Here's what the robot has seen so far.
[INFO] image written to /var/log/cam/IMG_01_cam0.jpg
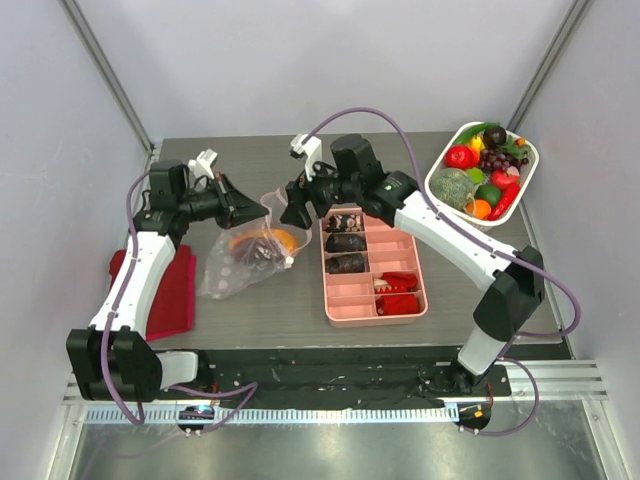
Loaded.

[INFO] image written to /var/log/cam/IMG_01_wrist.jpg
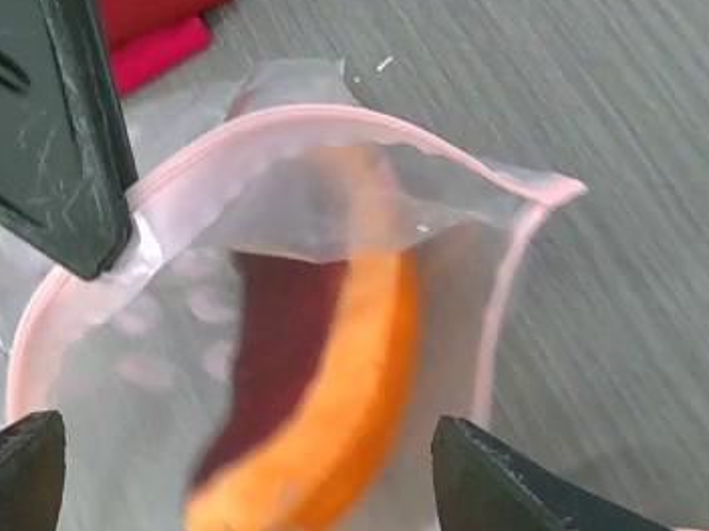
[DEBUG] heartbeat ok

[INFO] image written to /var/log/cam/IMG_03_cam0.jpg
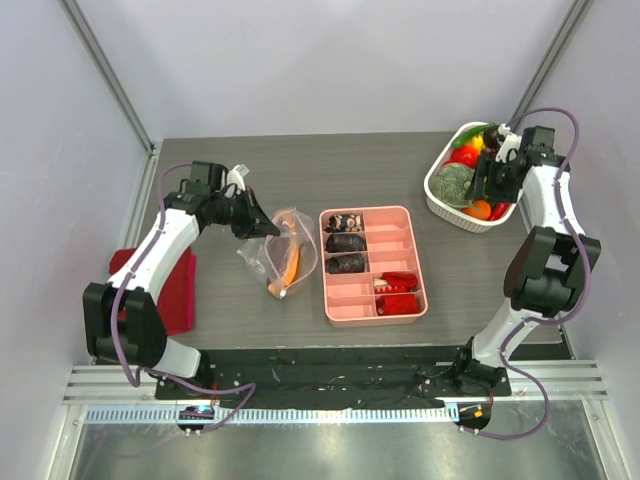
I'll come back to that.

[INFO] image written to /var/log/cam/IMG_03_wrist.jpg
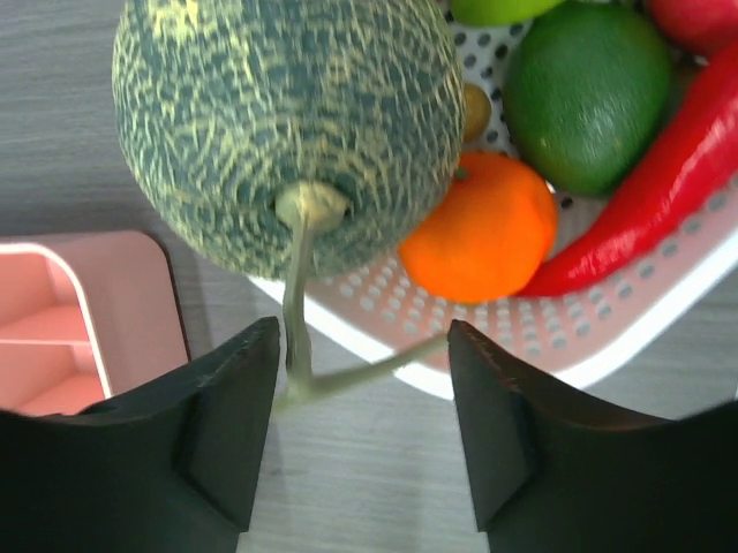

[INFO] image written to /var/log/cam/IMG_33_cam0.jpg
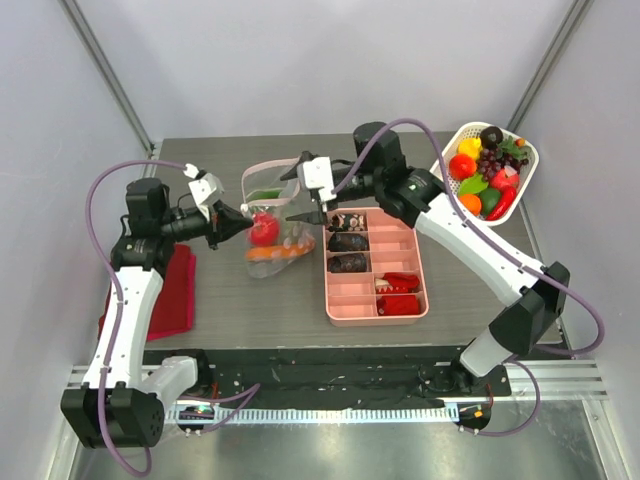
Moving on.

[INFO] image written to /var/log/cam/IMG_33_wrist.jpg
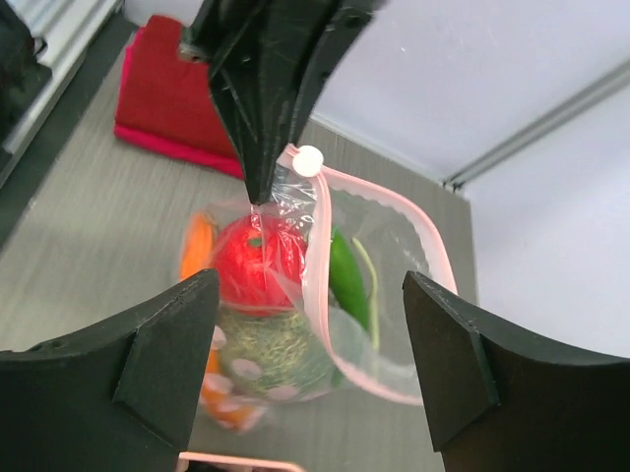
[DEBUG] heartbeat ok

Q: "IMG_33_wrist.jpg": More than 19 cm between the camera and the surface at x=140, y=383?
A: No.
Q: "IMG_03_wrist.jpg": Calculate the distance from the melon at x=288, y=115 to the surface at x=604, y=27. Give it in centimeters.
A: Approx. 13.5 cm.
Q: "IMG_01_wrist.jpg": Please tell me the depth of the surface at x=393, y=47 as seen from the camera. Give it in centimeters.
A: Approx. 46.3 cm.
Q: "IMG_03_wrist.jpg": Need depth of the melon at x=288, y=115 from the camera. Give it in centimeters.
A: Approx. 11.1 cm.
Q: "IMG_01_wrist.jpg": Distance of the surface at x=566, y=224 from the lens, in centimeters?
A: Approx. 41.8 cm.
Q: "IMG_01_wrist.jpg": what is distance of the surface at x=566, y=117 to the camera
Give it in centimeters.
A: Approx. 43.7 cm.
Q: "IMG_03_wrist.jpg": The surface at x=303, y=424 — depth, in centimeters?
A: Approx. 32.8 cm.
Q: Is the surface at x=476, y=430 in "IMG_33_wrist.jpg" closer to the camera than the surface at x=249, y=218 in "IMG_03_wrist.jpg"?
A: Yes.
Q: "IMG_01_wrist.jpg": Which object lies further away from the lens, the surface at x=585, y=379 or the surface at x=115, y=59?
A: The surface at x=115, y=59.
